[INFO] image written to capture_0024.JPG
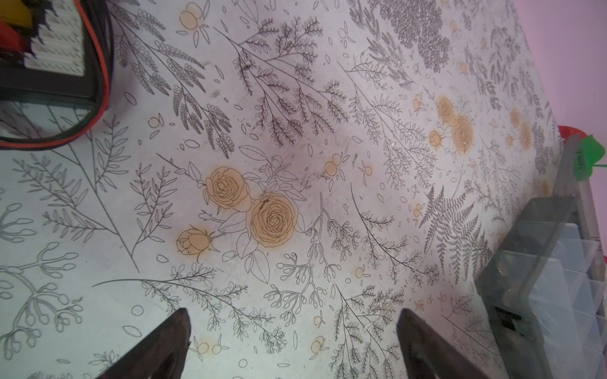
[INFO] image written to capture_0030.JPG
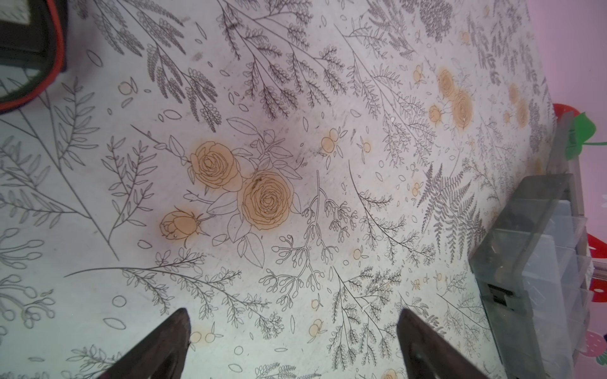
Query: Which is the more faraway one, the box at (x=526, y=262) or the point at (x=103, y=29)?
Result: The box at (x=526, y=262) is farther.
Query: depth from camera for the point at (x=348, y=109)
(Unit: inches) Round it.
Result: Around 7 inches.
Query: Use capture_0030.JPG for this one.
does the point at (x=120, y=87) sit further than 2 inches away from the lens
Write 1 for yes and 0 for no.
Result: 1
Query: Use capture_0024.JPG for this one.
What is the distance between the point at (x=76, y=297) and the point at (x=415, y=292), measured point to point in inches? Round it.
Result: Close to 11 inches.
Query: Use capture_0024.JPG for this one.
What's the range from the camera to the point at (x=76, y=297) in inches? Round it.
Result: I'd say 5 inches.
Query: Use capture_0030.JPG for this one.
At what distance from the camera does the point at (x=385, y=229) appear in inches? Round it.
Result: That's 8 inches.
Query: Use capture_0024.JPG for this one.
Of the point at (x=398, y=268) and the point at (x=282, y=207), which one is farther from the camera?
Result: Farther: the point at (x=398, y=268)
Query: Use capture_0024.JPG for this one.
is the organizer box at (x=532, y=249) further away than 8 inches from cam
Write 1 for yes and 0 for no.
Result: 1
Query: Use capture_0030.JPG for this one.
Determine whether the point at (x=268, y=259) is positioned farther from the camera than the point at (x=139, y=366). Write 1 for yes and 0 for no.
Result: 1
